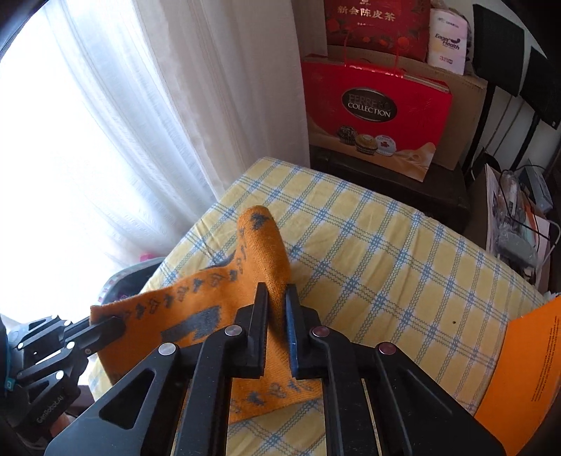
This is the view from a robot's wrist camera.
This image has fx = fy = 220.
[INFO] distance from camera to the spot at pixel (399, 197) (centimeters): 45.0
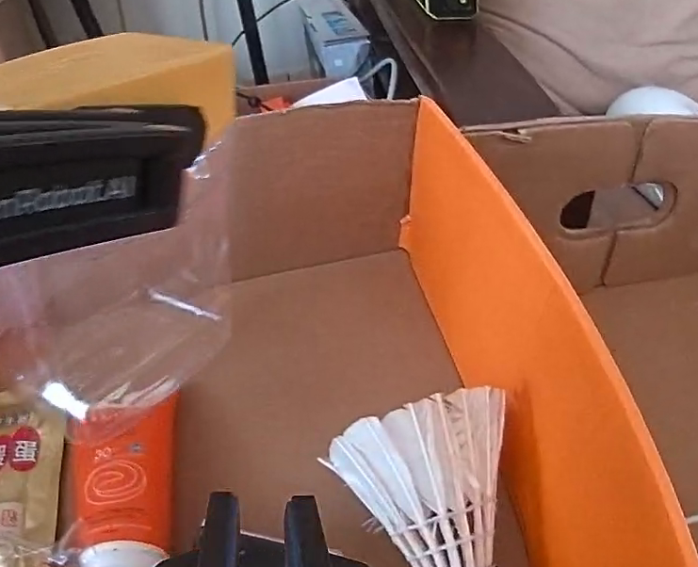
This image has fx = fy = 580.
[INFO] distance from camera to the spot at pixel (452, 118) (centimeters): 45.7
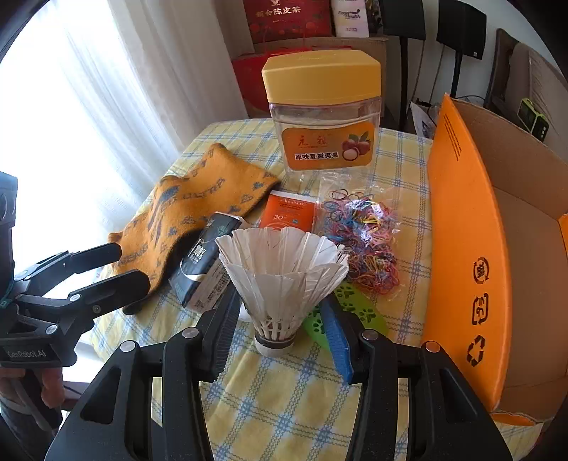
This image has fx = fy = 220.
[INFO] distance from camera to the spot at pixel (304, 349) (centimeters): 13.7
